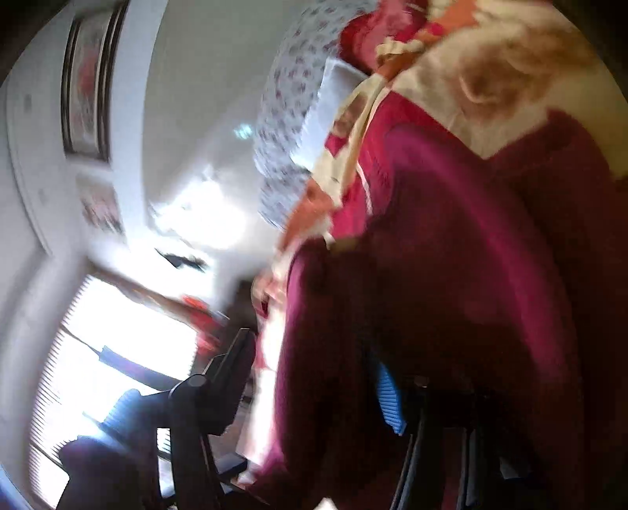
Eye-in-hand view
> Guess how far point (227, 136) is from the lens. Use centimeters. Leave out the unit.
108.5
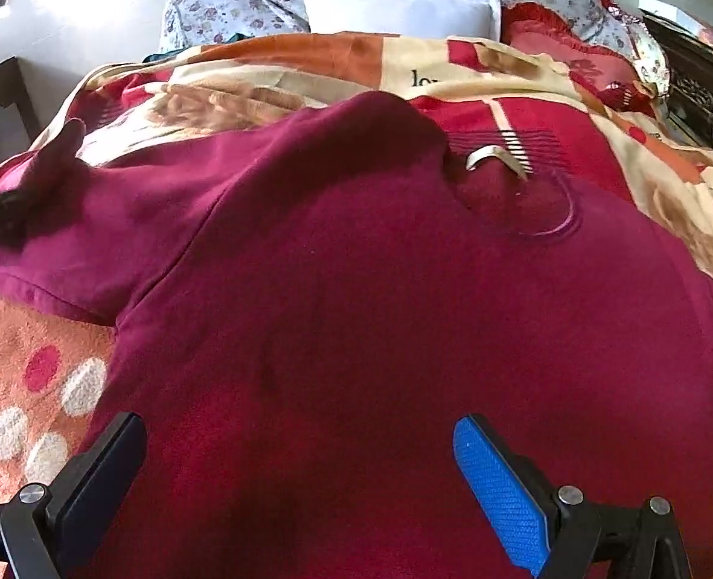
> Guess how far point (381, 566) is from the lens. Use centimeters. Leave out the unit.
10.7
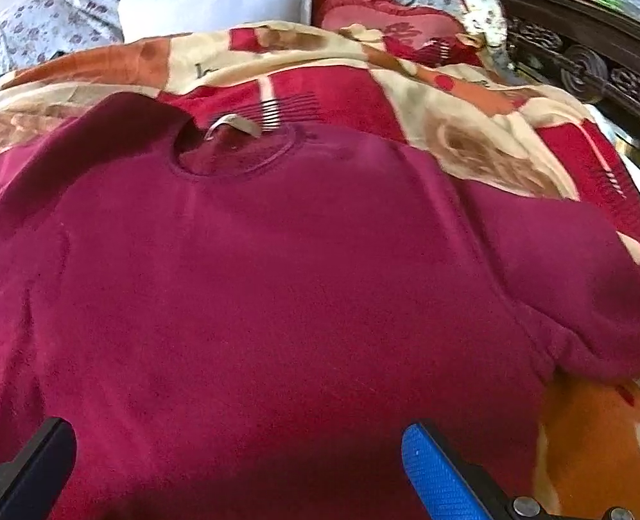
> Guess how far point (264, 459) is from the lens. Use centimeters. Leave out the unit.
13.6
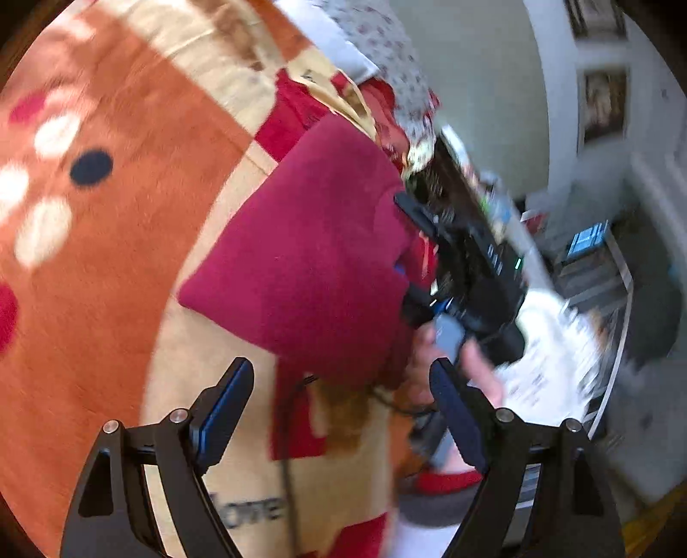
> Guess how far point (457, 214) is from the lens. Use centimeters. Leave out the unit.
115.7
